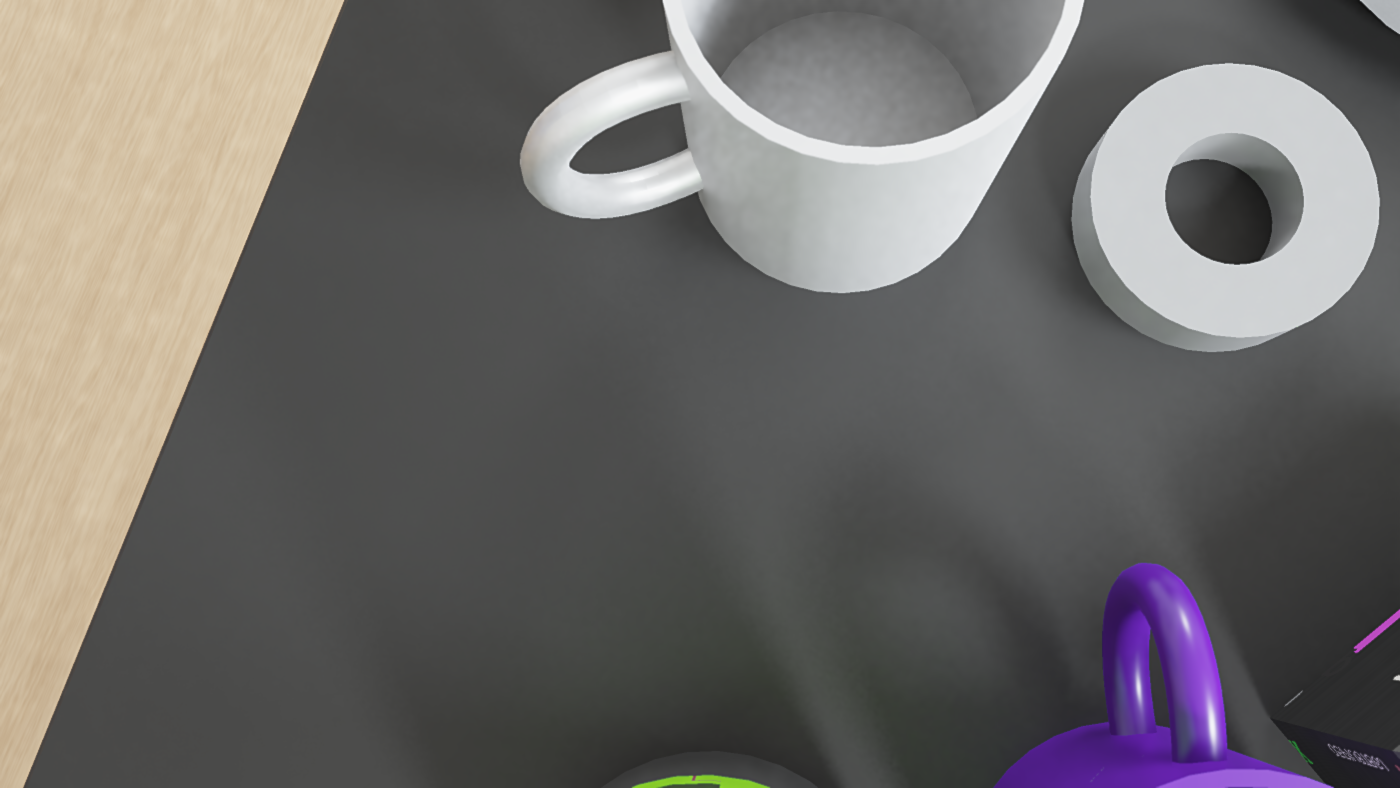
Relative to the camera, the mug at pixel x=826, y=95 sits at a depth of 326mm.
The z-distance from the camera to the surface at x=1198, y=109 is 305mm.
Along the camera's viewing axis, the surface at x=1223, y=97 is 305mm out.
